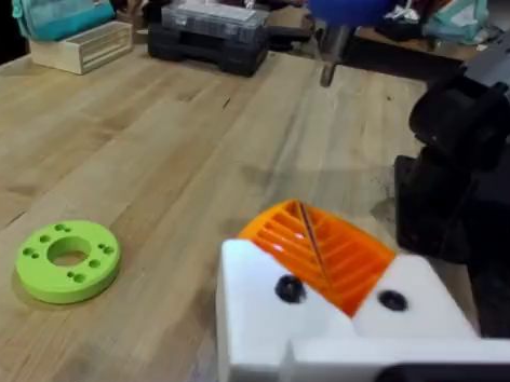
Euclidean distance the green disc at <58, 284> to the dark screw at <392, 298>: 27.5 cm
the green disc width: 8.6 cm
